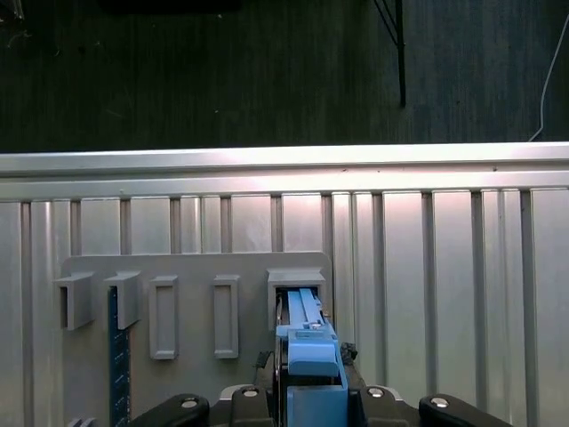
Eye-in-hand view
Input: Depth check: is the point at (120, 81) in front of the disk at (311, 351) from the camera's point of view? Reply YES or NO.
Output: NO
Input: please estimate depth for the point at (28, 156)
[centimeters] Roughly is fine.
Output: 27 centimeters
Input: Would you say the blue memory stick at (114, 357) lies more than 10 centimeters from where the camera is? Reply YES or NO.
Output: YES
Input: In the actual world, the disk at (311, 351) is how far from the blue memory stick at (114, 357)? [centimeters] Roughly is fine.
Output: 18 centimeters
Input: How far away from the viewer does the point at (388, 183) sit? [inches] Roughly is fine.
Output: 11 inches
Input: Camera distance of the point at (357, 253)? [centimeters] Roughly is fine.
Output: 28 centimeters
